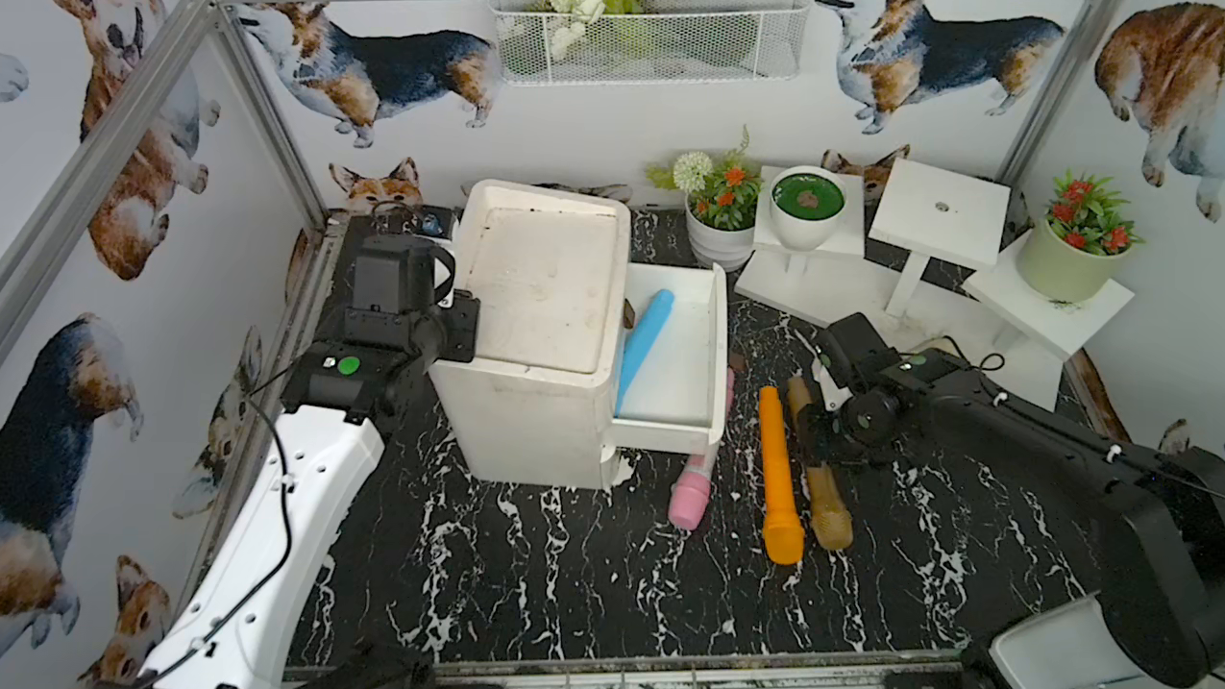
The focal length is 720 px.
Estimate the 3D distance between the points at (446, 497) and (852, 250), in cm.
62.8
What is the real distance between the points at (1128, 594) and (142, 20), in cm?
108.3
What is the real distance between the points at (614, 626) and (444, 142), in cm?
72.2
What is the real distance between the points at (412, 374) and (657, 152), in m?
0.692
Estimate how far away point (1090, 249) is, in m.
0.840
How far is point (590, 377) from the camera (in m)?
0.737
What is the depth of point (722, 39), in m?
0.883
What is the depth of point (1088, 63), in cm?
103.1
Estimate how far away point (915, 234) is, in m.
0.890
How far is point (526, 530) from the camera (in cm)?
88.7
